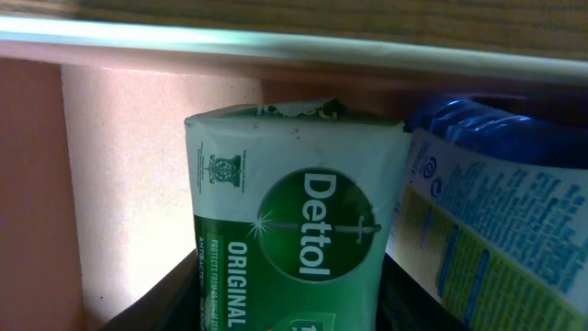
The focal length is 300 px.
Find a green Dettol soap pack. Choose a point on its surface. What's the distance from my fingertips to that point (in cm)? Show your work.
Where the fingertips would meet: at (290, 273), depth ≈ 9.5 cm
Green Dettol soap pack: at (297, 164), depth ≈ 6.3 cm
Forward = object depth - fingertip depth = 6.3 - 9.5 = -3.2 cm
Right of the fingertips ≈ 0.1 cm
Down from the fingertips ≈ -3.5 cm
Straight-line distance = √(forward² + right² + down²) = √((-3.2)² + 0.1² + (-3.5)²) = 4.7 cm
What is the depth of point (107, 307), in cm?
15.2
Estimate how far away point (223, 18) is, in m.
0.122
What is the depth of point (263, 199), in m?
0.065
